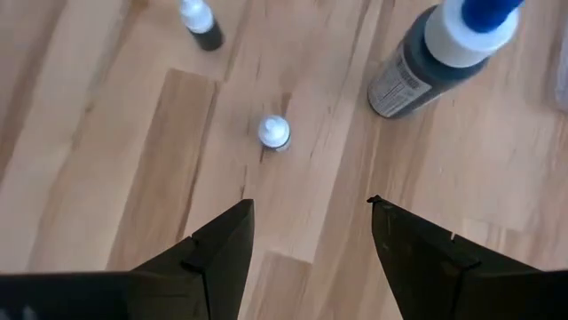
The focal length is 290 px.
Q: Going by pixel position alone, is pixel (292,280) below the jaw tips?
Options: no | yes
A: yes
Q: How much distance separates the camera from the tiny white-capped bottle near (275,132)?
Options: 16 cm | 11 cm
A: 16 cm
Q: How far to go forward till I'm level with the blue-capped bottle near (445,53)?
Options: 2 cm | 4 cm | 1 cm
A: 2 cm
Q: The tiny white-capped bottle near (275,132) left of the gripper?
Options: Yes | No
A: Yes
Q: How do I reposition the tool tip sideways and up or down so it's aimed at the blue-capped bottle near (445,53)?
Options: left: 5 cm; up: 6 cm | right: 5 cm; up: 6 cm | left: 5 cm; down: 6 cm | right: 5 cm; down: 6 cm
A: right: 5 cm; up: 6 cm
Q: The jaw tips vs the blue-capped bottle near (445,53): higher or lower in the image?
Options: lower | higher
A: lower
